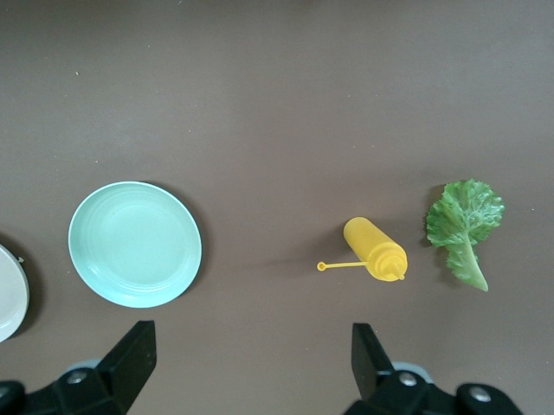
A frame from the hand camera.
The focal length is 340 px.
distance from the mint-green plate at <135, 245> to the yellow squeeze bottle at <382, 255> is roughly 15 inches
The real width of the mint-green plate is roughly 8 inches.
Of the two, the yellow squeeze bottle and the mint-green plate, the farther is the mint-green plate.
